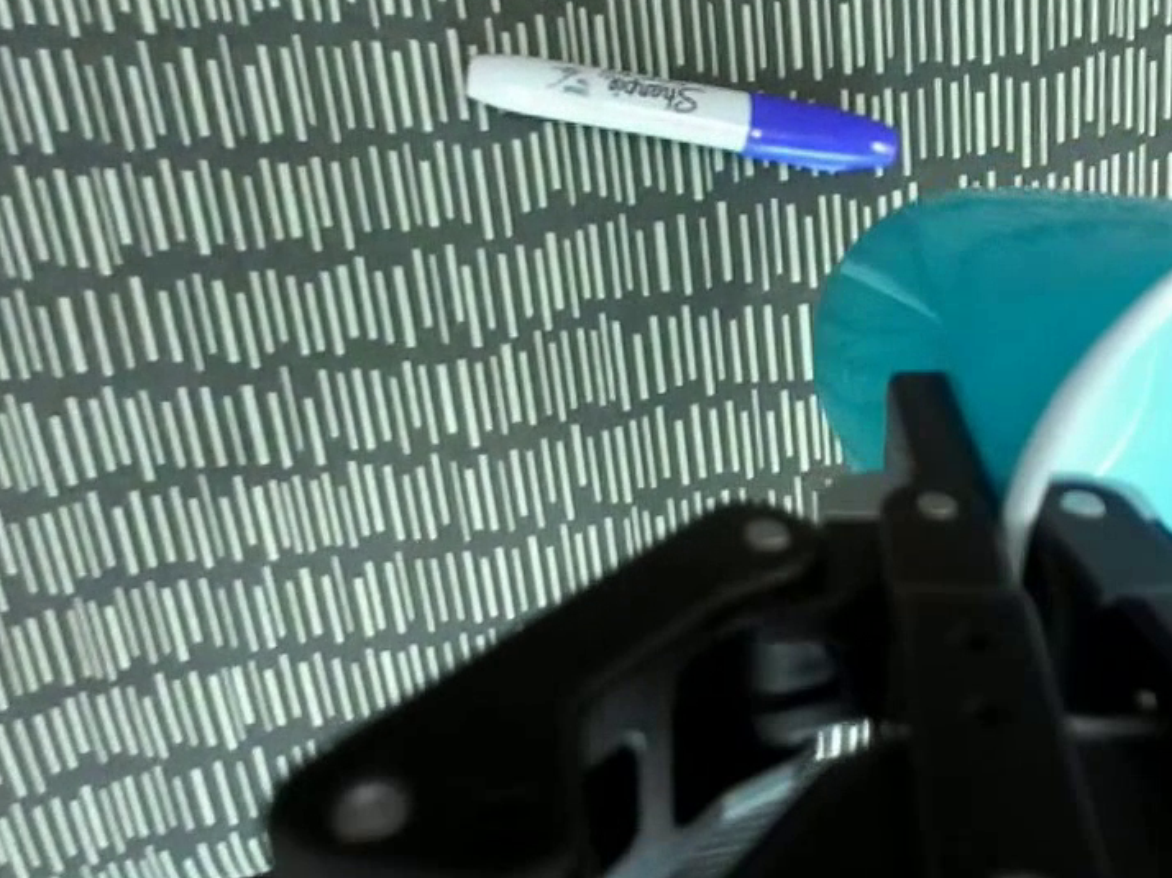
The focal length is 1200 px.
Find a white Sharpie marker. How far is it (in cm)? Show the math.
Location: (778, 130)
Endpoints: (468, 70), (895, 153)
Size in pixels = sqrt((895 - 468)^2 + (153 - 70)^2) = 435 px
True size: about 13.6 cm
Distance from the camera = focal length * true size / size in pixels = 1200 * 13.6 / 435 = 37.5 cm
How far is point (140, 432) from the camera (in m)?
0.375
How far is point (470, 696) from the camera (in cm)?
9.7
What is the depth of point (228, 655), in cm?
40.5
